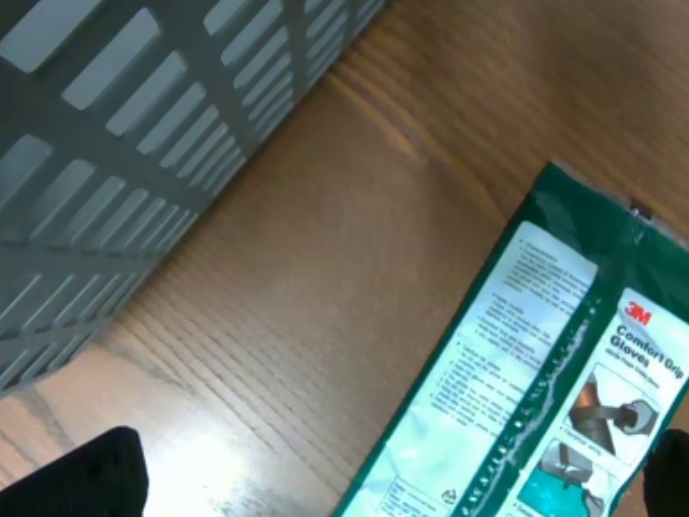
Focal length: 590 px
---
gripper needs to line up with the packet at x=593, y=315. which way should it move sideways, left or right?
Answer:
right
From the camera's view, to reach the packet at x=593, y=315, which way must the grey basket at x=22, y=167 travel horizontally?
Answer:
right
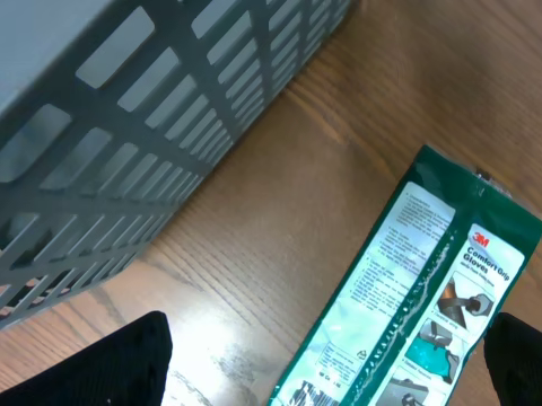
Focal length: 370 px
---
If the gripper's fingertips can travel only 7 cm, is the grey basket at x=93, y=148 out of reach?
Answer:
yes
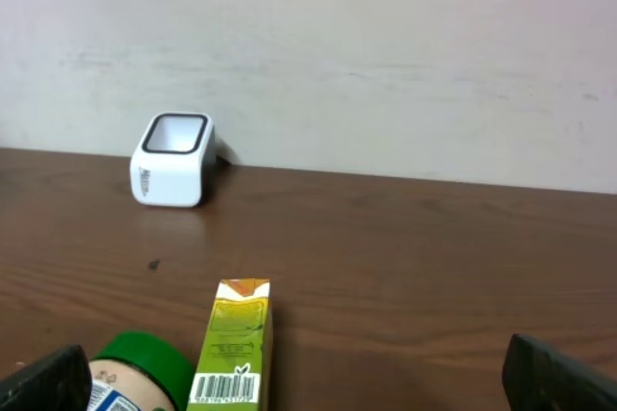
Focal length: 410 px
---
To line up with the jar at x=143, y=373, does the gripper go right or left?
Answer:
left
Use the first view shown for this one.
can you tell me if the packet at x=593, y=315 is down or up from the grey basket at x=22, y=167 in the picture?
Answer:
down
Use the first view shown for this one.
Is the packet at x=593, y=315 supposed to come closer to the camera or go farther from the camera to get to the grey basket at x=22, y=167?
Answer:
closer
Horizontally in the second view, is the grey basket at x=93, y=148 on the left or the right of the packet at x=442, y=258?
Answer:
left
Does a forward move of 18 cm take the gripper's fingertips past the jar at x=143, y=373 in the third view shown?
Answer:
yes
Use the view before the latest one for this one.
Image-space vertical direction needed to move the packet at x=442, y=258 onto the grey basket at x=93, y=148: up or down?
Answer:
up
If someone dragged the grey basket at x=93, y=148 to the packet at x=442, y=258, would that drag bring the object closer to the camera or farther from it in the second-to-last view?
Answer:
farther
